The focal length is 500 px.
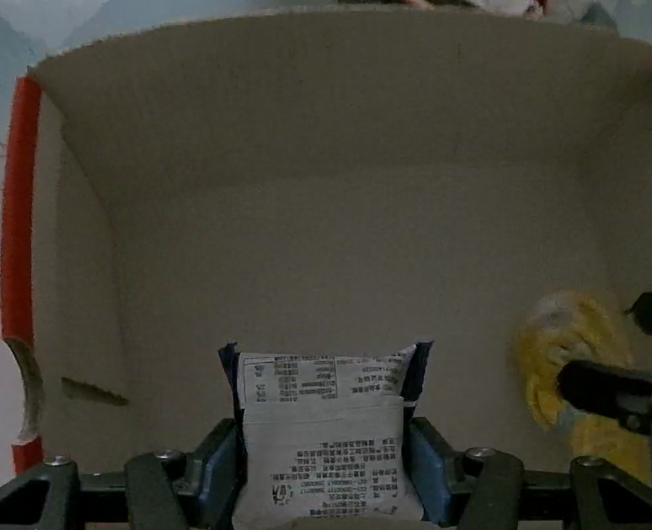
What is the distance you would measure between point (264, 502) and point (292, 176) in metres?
0.153

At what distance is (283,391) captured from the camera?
14.2cm

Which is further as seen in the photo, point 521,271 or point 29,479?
point 521,271

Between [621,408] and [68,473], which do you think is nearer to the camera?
[68,473]

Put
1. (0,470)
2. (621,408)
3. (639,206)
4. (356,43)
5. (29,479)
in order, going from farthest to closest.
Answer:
(639,206), (0,470), (356,43), (621,408), (29,479)

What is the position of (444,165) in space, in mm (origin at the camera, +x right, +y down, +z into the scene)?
(61, -52, 252)

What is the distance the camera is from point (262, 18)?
0.478ft

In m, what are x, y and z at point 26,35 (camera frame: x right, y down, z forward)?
(-0.197, -0.158, 0.263)

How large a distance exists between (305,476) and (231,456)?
0.025 metres

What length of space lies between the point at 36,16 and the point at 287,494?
1.089 feet

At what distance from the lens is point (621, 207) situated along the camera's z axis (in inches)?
8.85

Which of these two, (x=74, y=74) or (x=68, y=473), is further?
(x=74, y=74)

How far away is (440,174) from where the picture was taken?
25.1 centimetres

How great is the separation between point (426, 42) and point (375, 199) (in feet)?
0.295

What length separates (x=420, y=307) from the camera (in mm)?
228

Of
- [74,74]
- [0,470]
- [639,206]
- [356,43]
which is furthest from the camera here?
[639,206]

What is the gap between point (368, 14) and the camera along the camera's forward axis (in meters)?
0.152

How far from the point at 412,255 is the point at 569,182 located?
111 mm

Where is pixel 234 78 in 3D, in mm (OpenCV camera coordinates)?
(-32, -67, 169)

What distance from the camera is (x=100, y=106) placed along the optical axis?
160 mm

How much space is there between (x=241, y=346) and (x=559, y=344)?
0.144m

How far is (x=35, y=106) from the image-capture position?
135 mm

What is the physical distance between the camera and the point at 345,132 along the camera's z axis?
21.4 cm
